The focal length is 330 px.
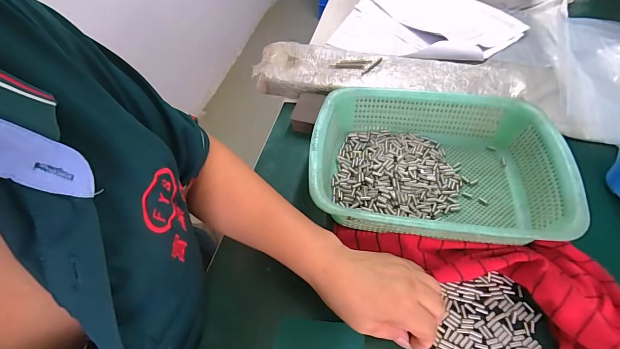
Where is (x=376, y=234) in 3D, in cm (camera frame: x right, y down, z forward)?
(8.1, 7.3, 40.0)

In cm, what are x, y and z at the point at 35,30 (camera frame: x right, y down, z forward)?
(-15.6, -8.2, 18.8)

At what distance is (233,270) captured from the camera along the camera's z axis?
1.261 feet

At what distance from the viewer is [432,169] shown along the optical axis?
1.528ft

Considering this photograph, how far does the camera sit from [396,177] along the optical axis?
440mm

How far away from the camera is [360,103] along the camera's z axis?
1.591 ft

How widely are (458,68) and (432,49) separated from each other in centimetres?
7.5

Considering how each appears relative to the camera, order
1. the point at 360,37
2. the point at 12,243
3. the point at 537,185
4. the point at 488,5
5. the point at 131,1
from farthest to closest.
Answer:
1. the point at 131,1
2. the point at 488,5
3. the point at 360,37
4. the point at 537,185
5. the point at 12,243

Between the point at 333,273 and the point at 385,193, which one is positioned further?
the point at 385,193

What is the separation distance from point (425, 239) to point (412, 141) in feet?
0.549

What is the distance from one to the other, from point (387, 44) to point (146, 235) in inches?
23.53

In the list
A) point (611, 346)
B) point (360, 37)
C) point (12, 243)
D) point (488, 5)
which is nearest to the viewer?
point (12, 243)

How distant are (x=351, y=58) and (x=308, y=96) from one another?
0.113 metres

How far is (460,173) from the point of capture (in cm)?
46.8

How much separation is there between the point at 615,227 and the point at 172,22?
1.848 meters

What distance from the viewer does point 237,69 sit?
6.366ft

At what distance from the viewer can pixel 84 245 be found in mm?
172

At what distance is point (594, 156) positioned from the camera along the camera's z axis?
0.505m

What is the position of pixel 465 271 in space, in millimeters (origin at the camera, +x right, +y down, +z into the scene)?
(173, 109, 368)

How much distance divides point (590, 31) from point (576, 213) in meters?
0.569

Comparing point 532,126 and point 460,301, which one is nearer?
point 460,301

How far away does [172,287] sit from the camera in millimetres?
238

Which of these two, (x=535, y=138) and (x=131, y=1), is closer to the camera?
(x=535, y=138)
